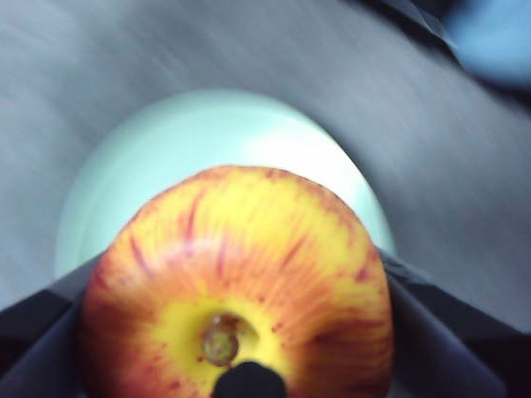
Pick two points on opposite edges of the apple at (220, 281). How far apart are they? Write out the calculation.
Actual size ~ 6.4 cm
Opposite edges: (89, 281), (386, 281)
Size in pixels = 386 - 89 = 297 px
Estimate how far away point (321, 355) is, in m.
0.08
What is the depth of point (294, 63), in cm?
31.1
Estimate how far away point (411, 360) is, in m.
0.10
